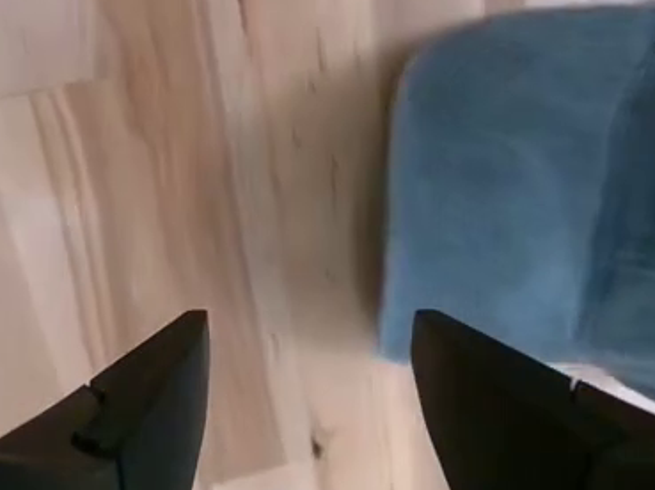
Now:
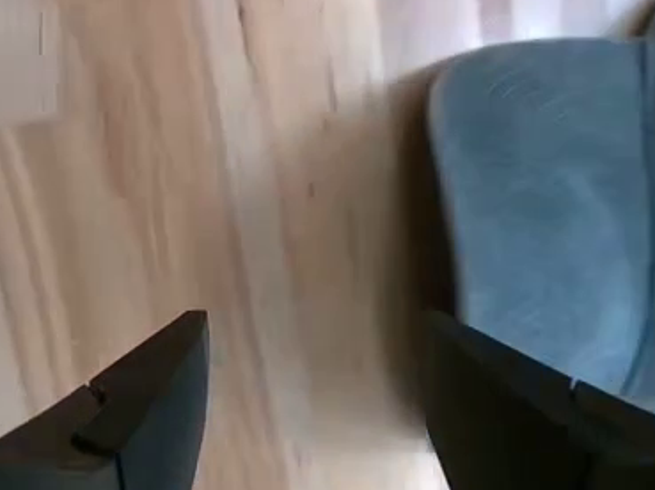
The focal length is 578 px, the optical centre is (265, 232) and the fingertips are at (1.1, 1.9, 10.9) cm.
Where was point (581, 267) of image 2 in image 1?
[517, 229]
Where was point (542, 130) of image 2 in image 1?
[508, 102]
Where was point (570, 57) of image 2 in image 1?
[572, 28]
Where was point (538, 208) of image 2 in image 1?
[483, 174]
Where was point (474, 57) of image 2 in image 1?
[458, 31]
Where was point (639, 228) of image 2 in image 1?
[589, 198]
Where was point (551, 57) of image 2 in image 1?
[549, 29]
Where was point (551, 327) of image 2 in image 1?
[481, 278]
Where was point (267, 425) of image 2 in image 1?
[250, 314]
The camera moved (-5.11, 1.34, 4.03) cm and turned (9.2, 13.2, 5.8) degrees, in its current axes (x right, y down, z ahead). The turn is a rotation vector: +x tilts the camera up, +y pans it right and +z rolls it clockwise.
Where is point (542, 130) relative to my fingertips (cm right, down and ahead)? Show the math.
Same point in image 1: (508, 102)
Lens distortion: small
Corrected for the turn = (508, 102) rotated by (-9.2, -13.2, -5.8) degrees = (351, 187)
Disparity in x = 351 - 542 = -191 px
Pixels from centre = 351 - 265 = 86 px
Depth = (focal length * move right - pixels from centre * move ahead) / disparity = (578 * (-5.11) - 86 * 4.03) / (-191) = (-2953.58 - 346.58) / (-191) = -3300.16 / (-191) = 17.3 cm
Right of the camera = (x - centre x) * depth / focal length = (542 - 265) * 17.3 / 578 = 8.3 cm
Down from the camera = (y - centre y) * depth / focal length = (130 - 232) * 17.3 / 578 = -3.1 cm
Offset = (right, down, depth) - fingertips = (8.3, -3.1, 17.3) - (1.1, 1.9, 10.9) = (7.2, -5.0, 6.4) cm
Between the fingers? no
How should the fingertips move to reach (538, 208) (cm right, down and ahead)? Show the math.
Same point in image 1: (483, 174)
Lens distortion: small
Corrected for the turn = (483, 174) rotated by (-9.2, -13.2, -5.8) degrees = (338, 254)
Disparity in x = 338 - 538 = -200 px
Pixels from centre = 338 - 265 = 73 px
Depth = (focal length * move right - pixels from centre * move ahead) / disparity = (578 * (-5.11) - 73 * 4.03) / (-200) = (-2953.58 - 294.19) / (-200) = -3247.77 / (-200) = 16.2 cm
Right of the camera = (x - centre x) * depth / focal length = (538 - 265) * 16.2 / 578 = 7.7 cm
Down from the camera = (y - centre y) * depth / focal length = (208 - 232) * 16.2 / 578 = -0.7 cm
Offset = (right, down, depth) - fingertips = (7.7, -0.7, 16.2) - (1.1, 1.9, 10.9) = (6.6, -2.6, 5.3) cm
Between the fingers? no
